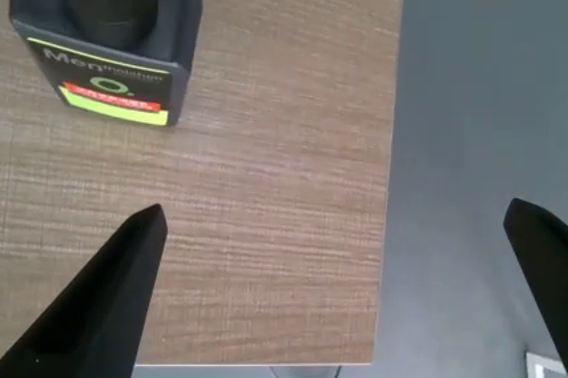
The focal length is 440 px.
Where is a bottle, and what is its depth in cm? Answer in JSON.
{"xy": [109, 60], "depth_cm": 16.6}
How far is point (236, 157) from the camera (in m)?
0.271
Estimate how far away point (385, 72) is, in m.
0.308
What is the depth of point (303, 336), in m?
0.283
